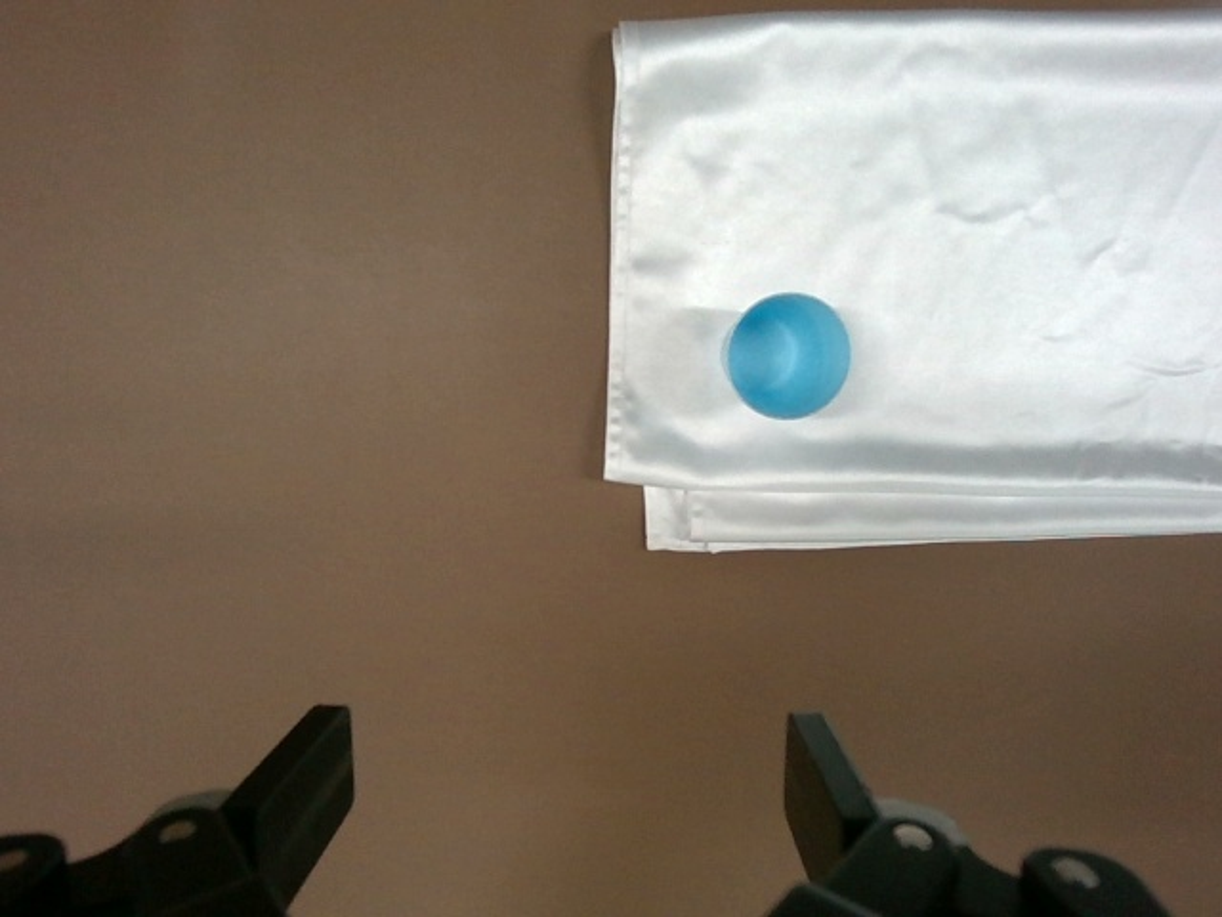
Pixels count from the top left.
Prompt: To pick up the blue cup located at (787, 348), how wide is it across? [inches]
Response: I'd estimate 2.9 in.

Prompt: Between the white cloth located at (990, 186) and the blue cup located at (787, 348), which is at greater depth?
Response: Looks like the white cloth.

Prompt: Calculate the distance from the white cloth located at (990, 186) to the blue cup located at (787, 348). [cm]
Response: Close to 21.7 cm.

